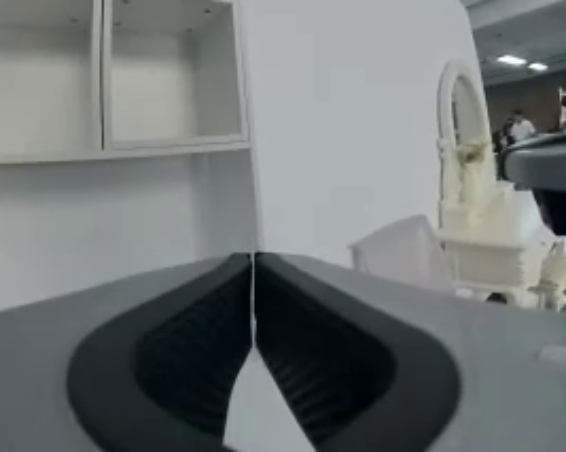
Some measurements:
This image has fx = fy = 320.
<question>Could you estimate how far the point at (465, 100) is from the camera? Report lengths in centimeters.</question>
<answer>~171.3 cm</answer>
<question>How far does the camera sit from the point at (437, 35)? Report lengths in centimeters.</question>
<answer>~147.9 cm</answer>
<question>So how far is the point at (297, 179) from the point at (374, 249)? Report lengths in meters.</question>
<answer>~0.438 m</answer>
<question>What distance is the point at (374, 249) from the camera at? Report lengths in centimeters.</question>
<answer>~124.2 cm</answer>
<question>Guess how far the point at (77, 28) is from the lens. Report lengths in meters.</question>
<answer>~0.560 m</answer>
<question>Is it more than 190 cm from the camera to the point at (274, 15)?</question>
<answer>no</answer>
